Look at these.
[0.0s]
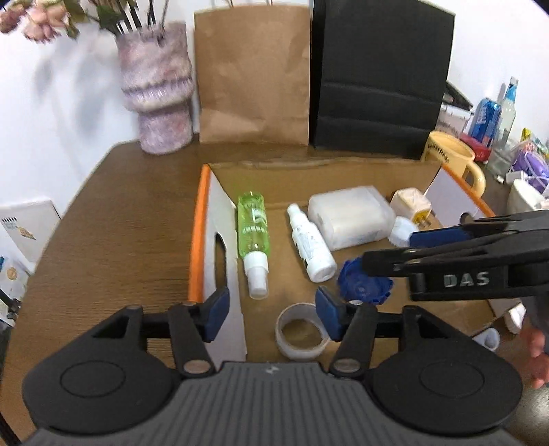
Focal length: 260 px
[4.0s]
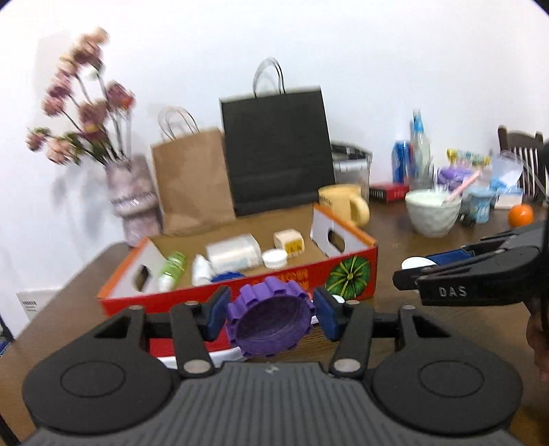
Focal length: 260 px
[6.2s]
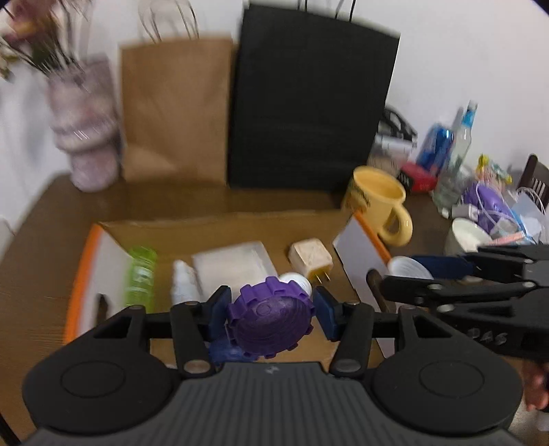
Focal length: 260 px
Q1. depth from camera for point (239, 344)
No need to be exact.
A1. roughly 13 cm

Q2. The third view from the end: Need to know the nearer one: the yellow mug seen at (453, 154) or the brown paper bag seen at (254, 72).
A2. the yellow mug

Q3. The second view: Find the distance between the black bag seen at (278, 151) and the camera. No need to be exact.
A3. roughly 60 cm

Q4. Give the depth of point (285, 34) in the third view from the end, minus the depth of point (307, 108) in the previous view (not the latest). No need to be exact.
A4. -23 cm

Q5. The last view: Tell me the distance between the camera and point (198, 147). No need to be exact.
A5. roughly 42 cm

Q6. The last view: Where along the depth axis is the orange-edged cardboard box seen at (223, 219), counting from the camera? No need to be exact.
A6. roughly 29 cm

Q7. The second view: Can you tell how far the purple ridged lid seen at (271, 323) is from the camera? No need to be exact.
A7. roughly 15 cm

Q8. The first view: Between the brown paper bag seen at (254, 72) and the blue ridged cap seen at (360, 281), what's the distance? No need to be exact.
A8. roughly 38 cm

